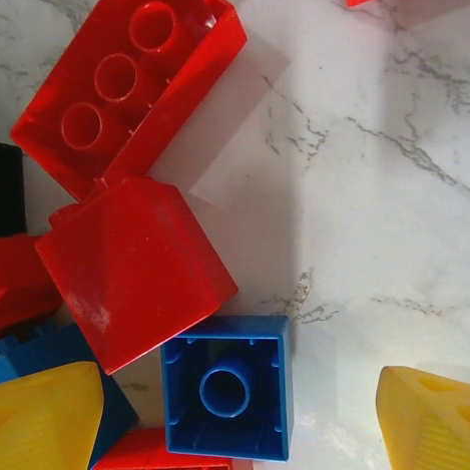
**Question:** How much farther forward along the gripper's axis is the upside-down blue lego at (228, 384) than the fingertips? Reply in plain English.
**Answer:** 0.011 m ahead.

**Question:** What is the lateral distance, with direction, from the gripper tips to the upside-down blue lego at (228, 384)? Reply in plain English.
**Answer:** 0.003 m to the left, more or less.

